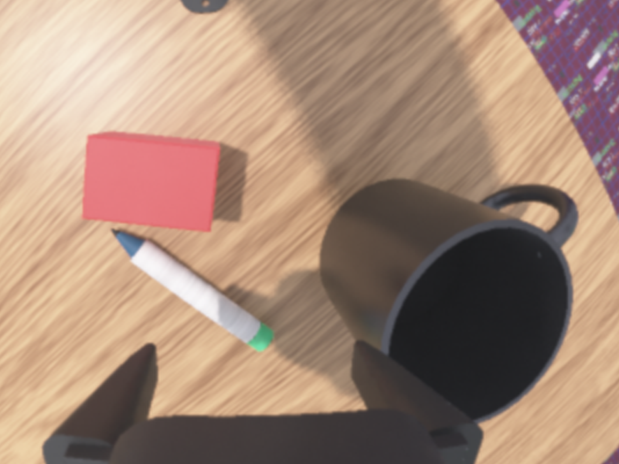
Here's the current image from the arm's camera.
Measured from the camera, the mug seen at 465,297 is 26.3 centimetres away.
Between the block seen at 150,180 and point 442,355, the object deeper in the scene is point 442,355.
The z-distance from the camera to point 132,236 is 23.3 centimetres.
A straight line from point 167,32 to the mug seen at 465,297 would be 21.9 centimetres long.
